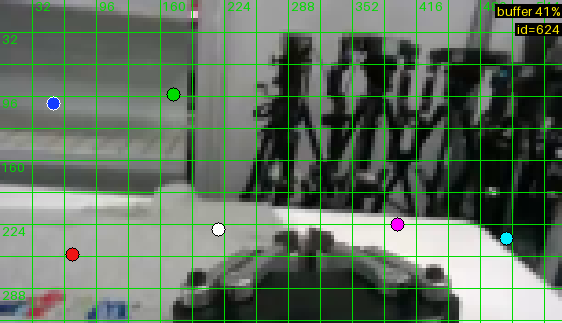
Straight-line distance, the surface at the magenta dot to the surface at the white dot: 262 mm.
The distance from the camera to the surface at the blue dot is 1224 mm.
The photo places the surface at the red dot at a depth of 406 mm.
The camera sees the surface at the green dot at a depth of 1246 mm.
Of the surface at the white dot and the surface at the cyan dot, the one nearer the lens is the surface at the white dot.
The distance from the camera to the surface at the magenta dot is 533 mm.
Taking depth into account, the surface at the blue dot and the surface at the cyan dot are 1571 mm apart.
